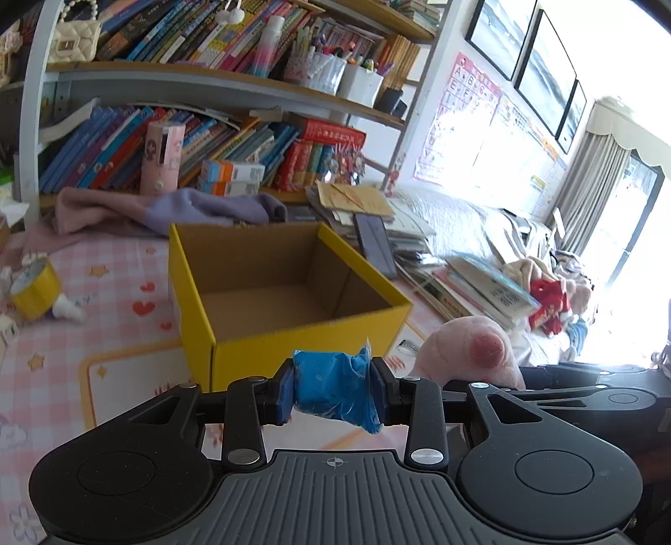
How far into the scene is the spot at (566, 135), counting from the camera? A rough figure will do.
Around 2.10 m.
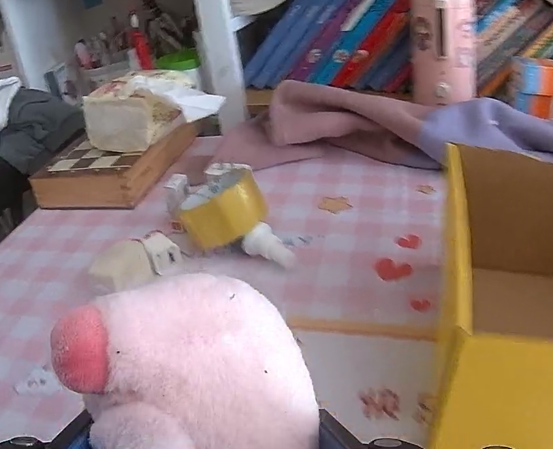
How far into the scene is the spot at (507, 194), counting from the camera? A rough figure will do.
Around 0.40 m.
